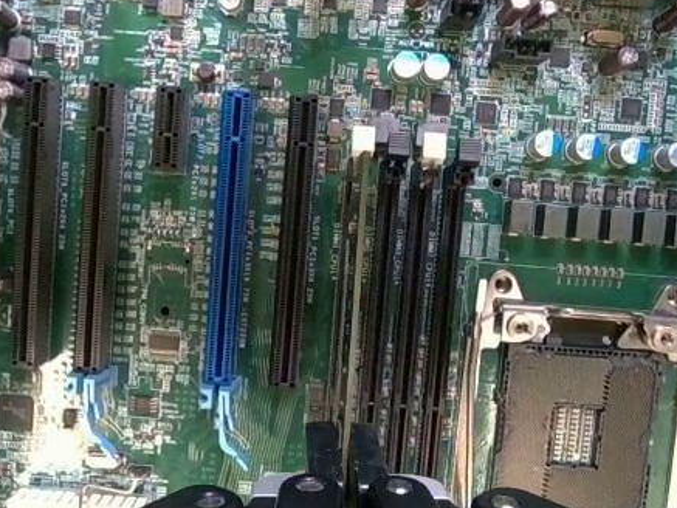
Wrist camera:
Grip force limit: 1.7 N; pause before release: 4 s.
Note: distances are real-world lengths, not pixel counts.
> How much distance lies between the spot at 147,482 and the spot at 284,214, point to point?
Around 9.8 centimetres.
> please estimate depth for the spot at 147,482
Approximately 19.3 centimetres.
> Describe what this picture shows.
A gripper holds a thin upright board at the memory slots of a green motherboard, with a row of black and blue expansion slots to the left and a metal-framed processor socket to the right.
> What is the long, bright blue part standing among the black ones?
It is an expansion card slot on a circuit board.
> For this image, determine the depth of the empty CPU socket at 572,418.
Roughly 20.1 centimetres.
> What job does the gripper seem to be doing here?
Inserting or removing a memory module
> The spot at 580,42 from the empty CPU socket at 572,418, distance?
Close to 12.0 centimetres.
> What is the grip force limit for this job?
1.7 N
